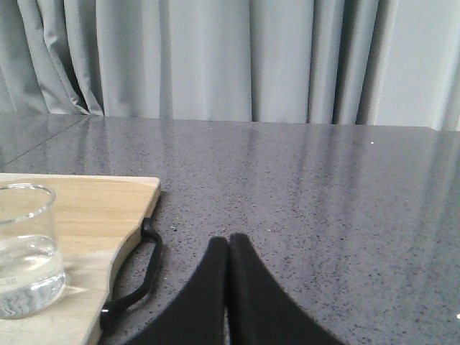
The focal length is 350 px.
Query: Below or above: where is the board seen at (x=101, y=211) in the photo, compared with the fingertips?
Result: Above.
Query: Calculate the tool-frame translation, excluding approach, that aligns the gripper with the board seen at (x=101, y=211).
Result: Left 0.112 m, down 0.075 m.
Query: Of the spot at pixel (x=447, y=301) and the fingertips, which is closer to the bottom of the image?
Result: The spot at pixel (x=447, y=301).
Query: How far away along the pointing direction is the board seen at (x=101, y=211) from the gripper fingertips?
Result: 0.176 m.
